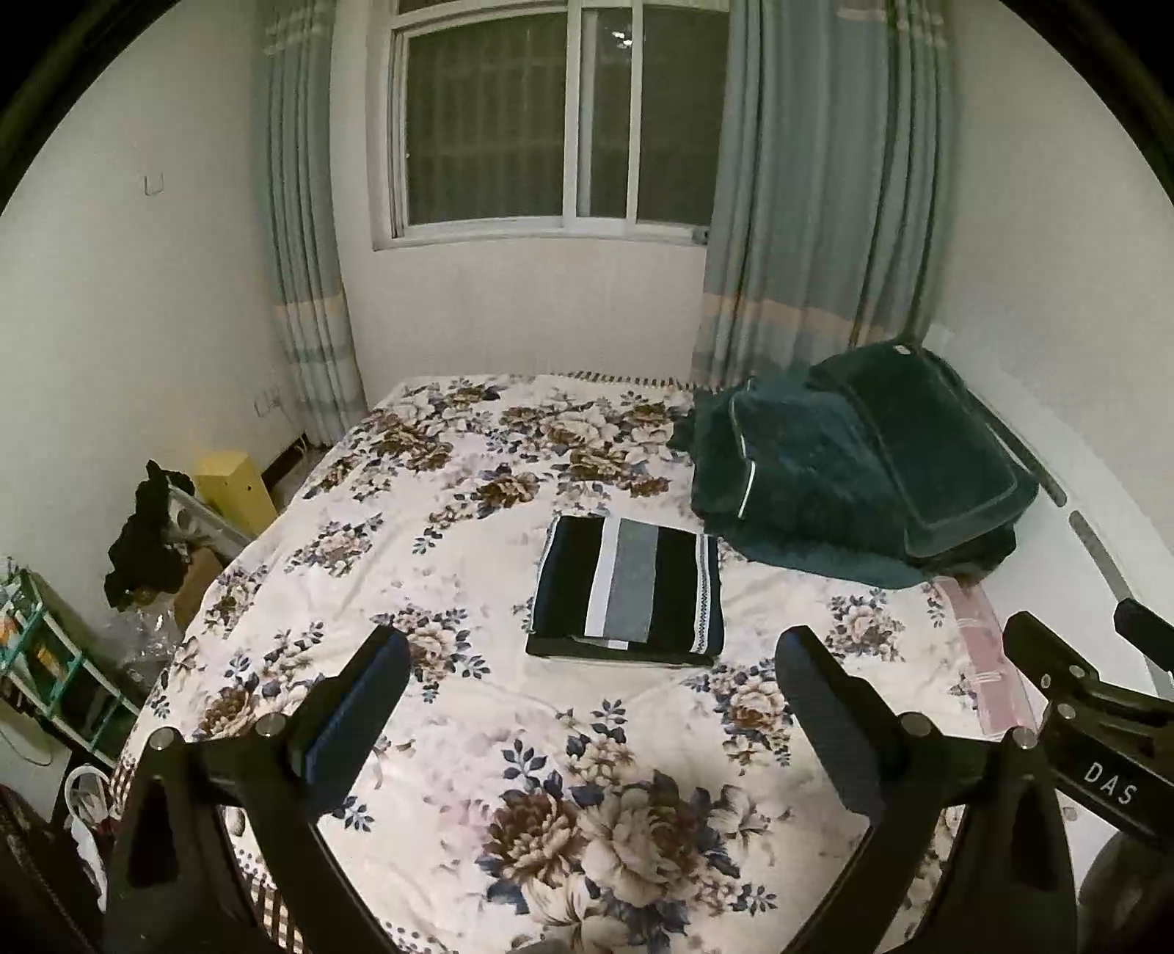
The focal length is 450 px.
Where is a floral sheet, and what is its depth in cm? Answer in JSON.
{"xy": [596, 806], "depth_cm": 53.3}
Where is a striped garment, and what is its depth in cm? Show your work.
Location: (629, 591)
Opposite edges: (537, 584), (719, 594)
Apparent size = sqrt((719 - 537)**2 + (594 - 584)**2) = 182 px
Actual size ~ 30.3 cm
Depth = focal length * actual size / apparent size = 450 * 30.3 / 182 = 74.9 cm
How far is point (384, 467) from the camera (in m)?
1.090
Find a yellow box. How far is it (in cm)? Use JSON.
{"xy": [230, 481], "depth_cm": 129.1}
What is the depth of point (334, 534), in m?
0.881
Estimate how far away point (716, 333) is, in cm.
144.3
